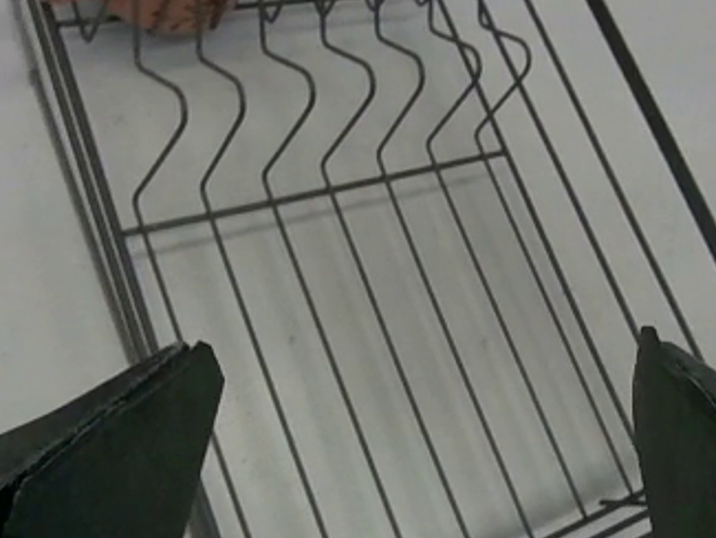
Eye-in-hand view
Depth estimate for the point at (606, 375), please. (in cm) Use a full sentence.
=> The distance between the lens and the point at (606, 375) is 45.6 centimeters.
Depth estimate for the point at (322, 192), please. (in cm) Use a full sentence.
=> The distance between the lens and the point at (322, 192) is 44.5 centimeters.
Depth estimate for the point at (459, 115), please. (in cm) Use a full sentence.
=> The distance between the lens and the point at (459, 115) is 49.3 centimeters.
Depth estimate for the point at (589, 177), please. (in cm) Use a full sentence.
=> The distance between the lens and the point at (589, 177) is 50.6 centimeters.
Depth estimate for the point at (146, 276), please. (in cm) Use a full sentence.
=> The distance between the lens and the point at (146, 276) is 40.5 centimeters.
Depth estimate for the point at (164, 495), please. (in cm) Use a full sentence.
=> The distance between the lens and the point at (164, 495) is 13.5 centimeters.
